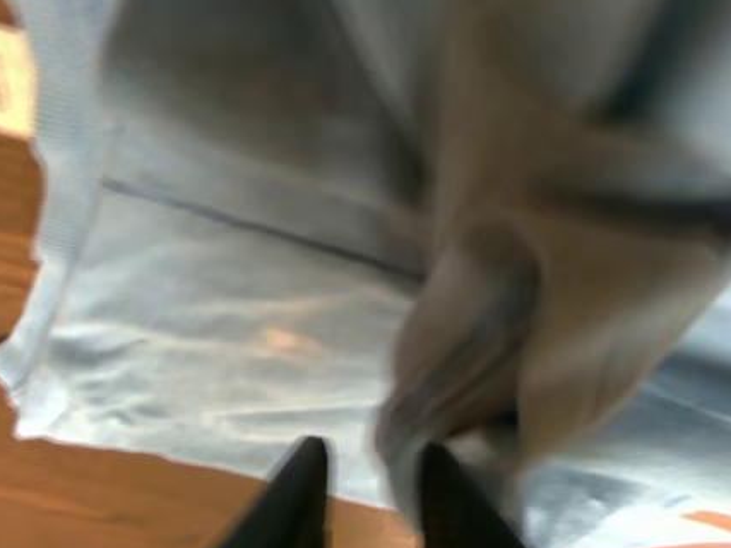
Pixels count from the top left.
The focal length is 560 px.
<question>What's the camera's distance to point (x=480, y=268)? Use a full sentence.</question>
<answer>Point (x=480, y=268) lies at roughly 4.5 inches from the camera.</answer>
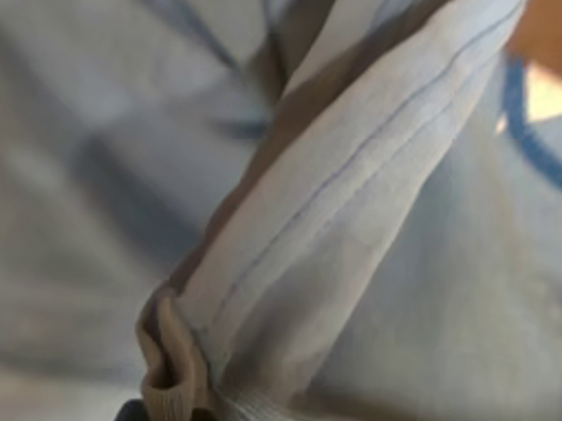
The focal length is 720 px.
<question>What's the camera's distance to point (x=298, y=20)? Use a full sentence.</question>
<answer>Point (x=298, y=20) lies at roughly 7.4 inches from the camera.</answer>
